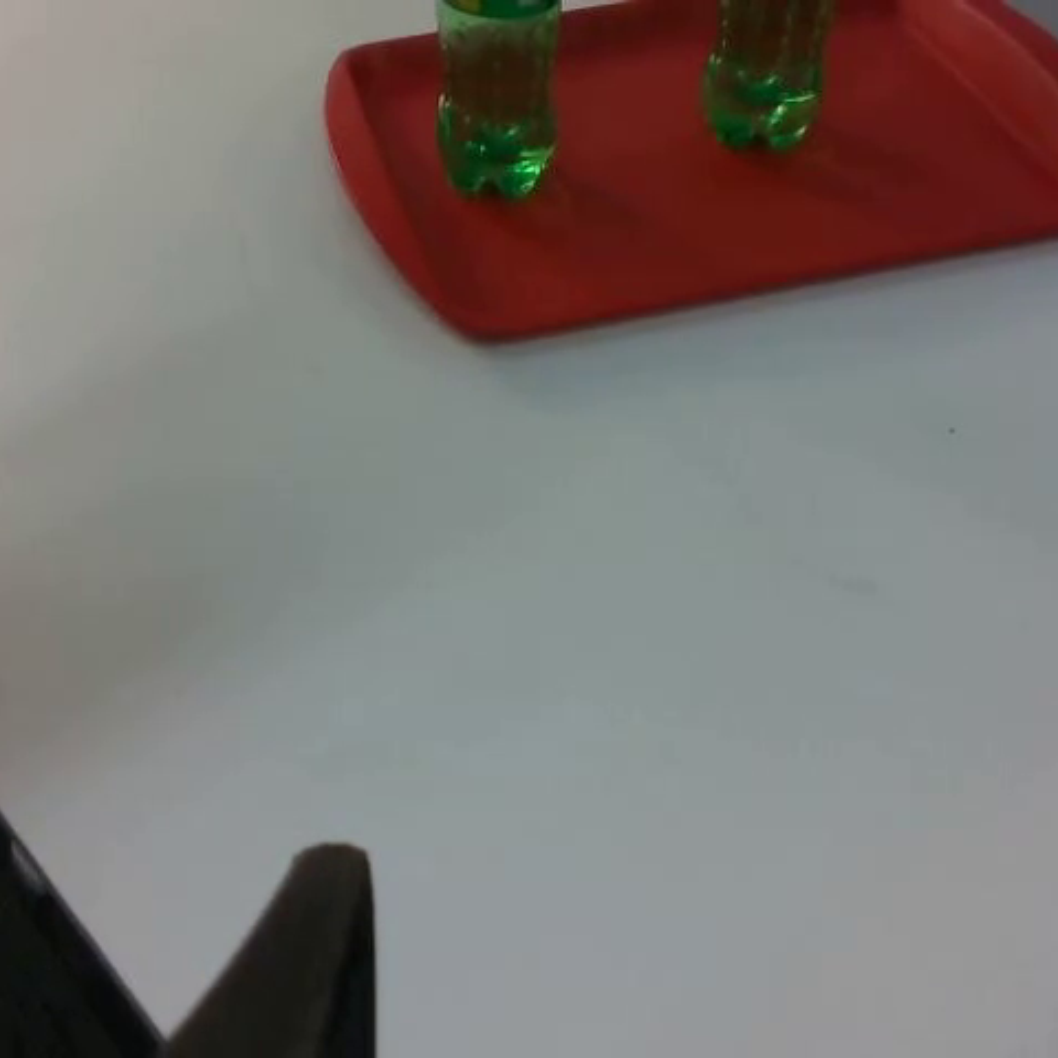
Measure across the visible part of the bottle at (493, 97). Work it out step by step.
Actual span ≈ 5.3 cm
Edge pixels: (442, 97), (552, 99)
Apparent span = √((552 - 442)² + (99 - 97)²) = 110 px
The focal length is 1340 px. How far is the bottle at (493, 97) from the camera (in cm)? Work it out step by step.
Depth = focal length · actual span / apparent span = 1340 · 5.3 / 110 = 64.6 cm
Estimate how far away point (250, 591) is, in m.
0.509
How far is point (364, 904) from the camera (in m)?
0.103
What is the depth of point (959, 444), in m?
0.551
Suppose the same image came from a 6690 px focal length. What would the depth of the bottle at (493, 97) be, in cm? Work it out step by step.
Depth = focal length · actual span / apparent span = 6690 · 5.3 / 110 = 322.3 cm
